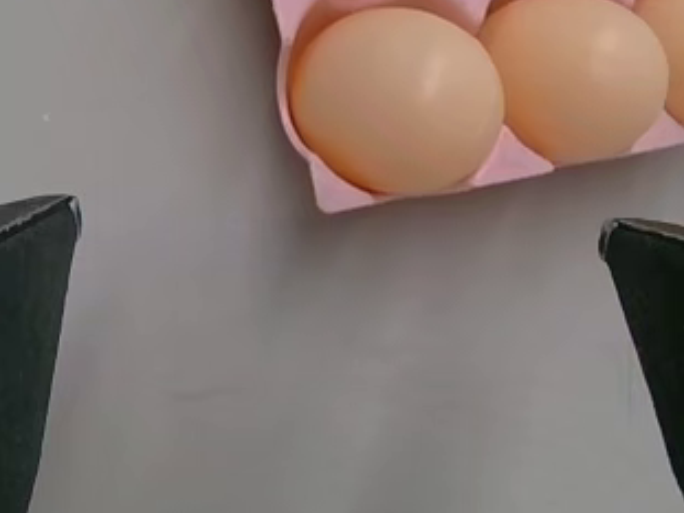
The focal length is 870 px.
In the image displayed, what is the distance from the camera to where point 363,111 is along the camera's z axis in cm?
17.4

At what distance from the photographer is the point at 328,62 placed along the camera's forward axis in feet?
0.579

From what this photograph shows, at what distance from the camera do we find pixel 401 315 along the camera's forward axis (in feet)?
0.653

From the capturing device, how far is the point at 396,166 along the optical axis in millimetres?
176

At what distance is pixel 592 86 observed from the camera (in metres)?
0.190

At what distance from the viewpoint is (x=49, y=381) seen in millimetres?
93

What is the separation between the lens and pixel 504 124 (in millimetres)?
194

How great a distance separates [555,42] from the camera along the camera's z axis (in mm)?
192

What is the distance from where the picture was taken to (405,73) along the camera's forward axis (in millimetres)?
174
